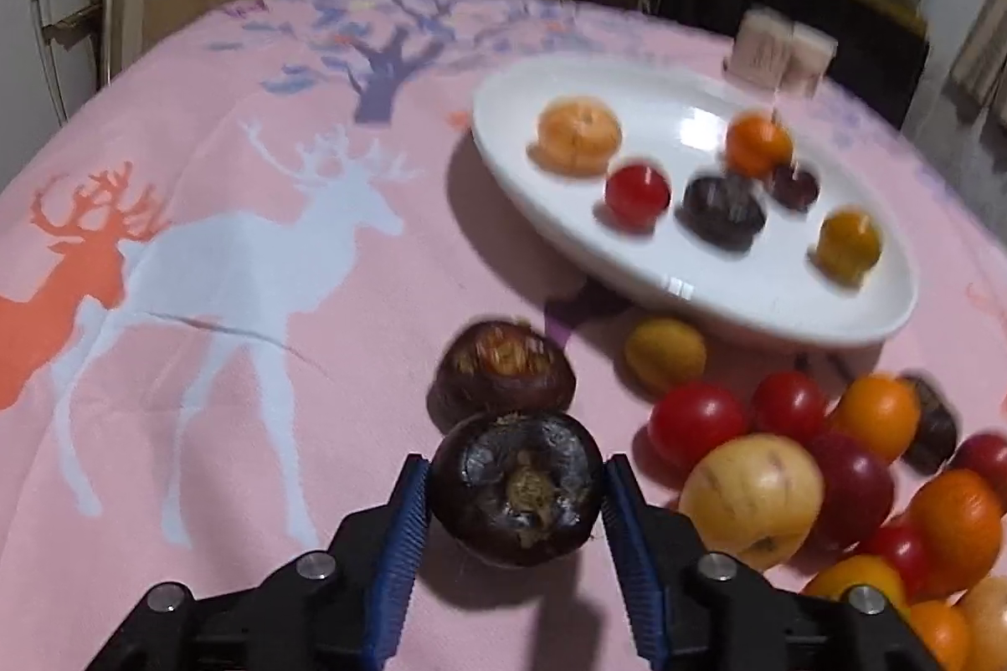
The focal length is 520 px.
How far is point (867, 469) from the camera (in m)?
0.128
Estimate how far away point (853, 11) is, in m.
1.042
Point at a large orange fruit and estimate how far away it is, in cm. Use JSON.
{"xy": [878, 409], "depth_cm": 15.6}
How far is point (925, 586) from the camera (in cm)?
11.7
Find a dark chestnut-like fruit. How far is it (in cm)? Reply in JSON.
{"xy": [515, 484], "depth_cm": 10.7}
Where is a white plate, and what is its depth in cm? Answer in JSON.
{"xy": [673, 114], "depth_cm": 32.6}
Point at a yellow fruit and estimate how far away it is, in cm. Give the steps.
Pixel: (664, 352)
Opposite edges: (629, 368), (701, 336)
Size in the image = sqrt((701 - 629)**2 + (368 - 336)**2) = 79 px
Actual size ~ 2.7 cm
Depth = focal length * actual size / size in the image = 520 * 2.7 / 79 = 17.8 cm
